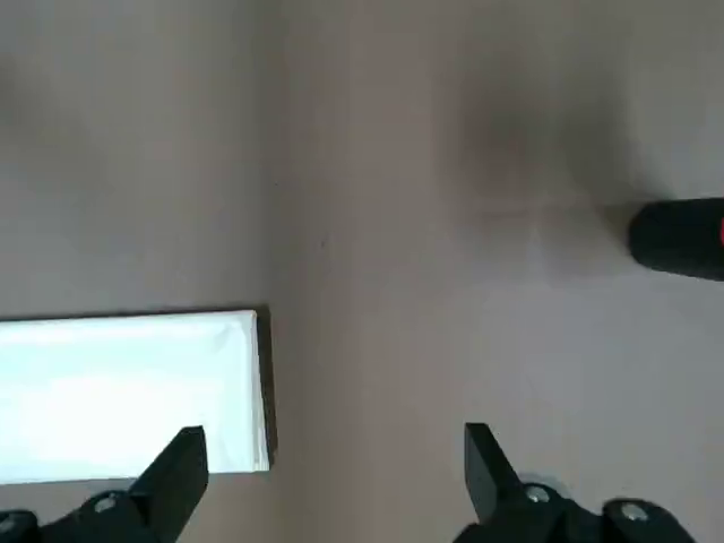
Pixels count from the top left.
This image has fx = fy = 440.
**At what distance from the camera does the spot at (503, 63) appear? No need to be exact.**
About 56 centimetres.

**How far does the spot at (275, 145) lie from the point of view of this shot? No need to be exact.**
About 57 centimetres.

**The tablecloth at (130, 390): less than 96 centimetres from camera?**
Yes.

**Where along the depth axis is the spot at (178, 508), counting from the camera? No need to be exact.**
About 12 centimetres.

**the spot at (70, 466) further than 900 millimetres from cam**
No.

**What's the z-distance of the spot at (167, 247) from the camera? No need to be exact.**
About 59 centimetres.

